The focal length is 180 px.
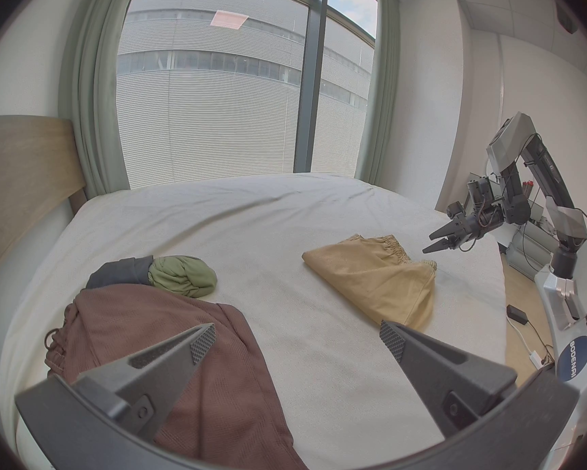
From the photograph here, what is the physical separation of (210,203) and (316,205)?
1.429ft

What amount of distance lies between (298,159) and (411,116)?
55.19 inches

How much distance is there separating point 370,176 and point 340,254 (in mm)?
1830

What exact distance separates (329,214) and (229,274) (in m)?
0.450

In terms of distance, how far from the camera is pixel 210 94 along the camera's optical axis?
90.6 cm

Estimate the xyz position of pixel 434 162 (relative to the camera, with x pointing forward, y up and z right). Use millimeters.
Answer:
(1475, 776, 1502)

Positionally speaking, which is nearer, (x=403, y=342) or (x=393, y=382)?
(x=403, y=342)

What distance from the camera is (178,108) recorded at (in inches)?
32.77

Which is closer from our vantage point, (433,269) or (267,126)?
(433,269)

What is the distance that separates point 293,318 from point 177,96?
1.341 metres

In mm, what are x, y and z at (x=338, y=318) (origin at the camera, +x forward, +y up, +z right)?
(274, -141, 76)

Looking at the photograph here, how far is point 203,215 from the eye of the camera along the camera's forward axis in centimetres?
54.9

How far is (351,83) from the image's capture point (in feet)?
4.386

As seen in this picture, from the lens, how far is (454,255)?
1.555 ft

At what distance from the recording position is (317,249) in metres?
0.391

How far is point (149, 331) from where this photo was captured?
0.158 m

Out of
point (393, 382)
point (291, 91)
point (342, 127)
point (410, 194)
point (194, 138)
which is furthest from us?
point (410, 194)

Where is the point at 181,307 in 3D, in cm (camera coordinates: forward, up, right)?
(21.7, -10.5, -16.3)

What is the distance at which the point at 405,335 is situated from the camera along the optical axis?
67mm

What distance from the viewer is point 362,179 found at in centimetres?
184.6

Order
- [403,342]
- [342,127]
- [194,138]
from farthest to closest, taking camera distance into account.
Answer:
[342,127]
[194,138]
[403,342]

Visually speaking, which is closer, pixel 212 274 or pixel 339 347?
pixel 339 347

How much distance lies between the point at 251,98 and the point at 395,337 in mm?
1499
